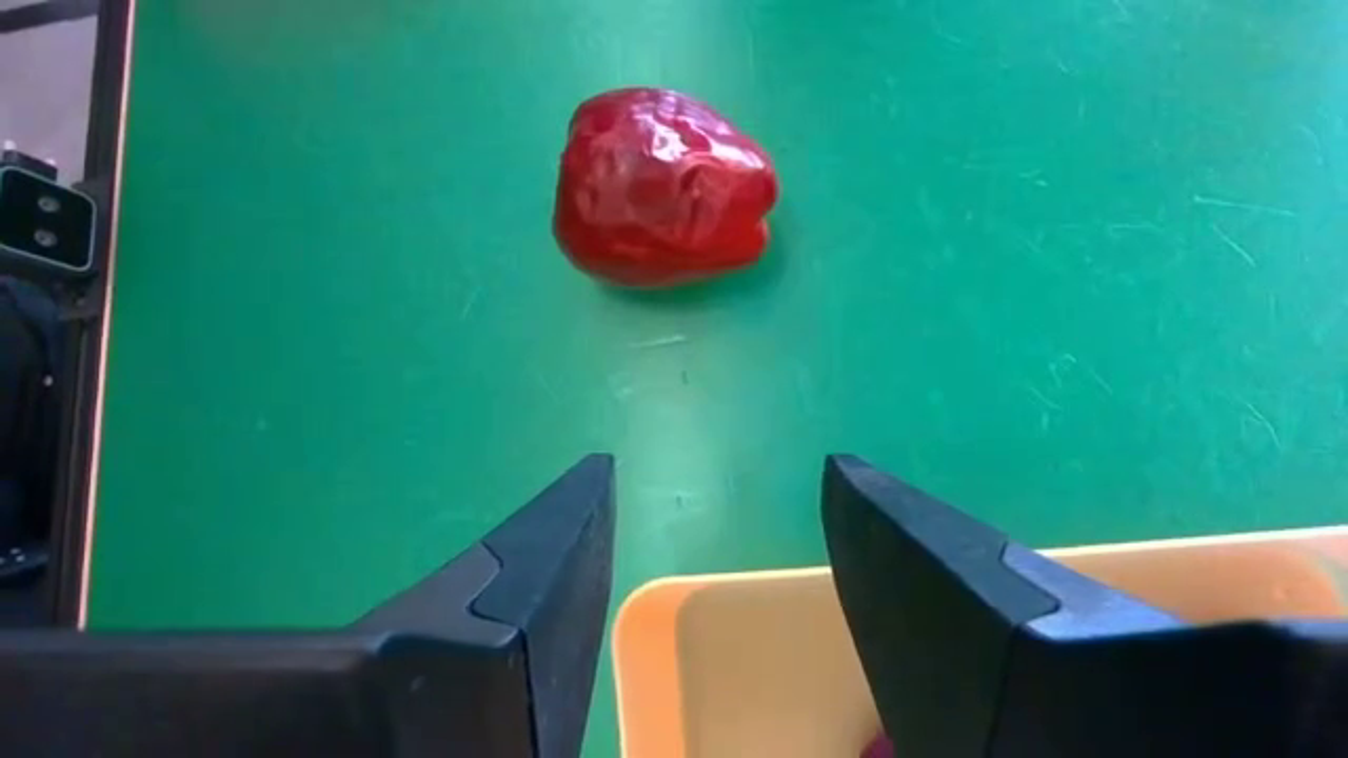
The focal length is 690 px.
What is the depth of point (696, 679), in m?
0.27
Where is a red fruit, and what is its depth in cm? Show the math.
Pixel: (666, 186)
Edges: (559, 187), (776, 187)
Size in pixels = 776 - 559 = 217 px
True size ≈ 7.9 cm
Depth = focal length · true size / size in pixels = 690 · 7.9 / 217 = 25.1 cm
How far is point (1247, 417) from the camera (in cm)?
25.3
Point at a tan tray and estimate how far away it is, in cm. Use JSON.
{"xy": [738, 670], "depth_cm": 26.4}
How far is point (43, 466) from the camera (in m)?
0.34
